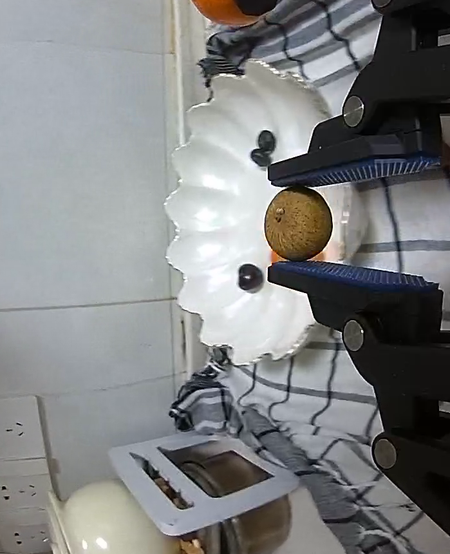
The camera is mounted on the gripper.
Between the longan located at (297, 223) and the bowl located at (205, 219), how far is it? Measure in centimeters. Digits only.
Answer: 36.9
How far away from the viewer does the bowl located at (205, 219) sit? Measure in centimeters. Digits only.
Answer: 47.7
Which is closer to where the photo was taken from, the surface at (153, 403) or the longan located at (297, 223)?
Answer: longan located at (297, 223)
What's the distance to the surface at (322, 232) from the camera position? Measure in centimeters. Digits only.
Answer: 11.7
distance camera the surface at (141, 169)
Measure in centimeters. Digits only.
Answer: 48.0
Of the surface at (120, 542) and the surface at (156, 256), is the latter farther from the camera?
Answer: yes
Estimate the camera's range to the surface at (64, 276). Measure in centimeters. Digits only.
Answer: 43.6
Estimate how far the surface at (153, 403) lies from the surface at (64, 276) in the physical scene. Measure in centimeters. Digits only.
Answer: 20.7
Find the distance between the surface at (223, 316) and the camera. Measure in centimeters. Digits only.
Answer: 43.0
